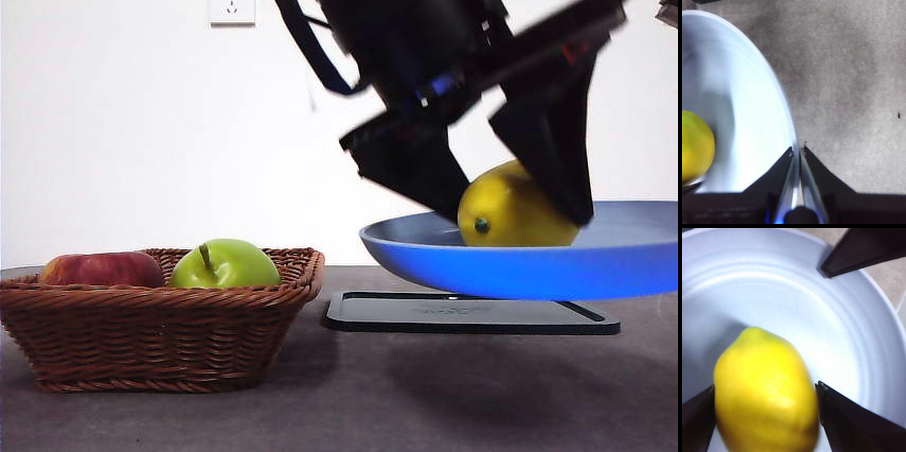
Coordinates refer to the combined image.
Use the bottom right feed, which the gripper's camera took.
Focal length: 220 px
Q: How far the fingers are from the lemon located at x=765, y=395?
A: Approximately 3.5 centimetres.
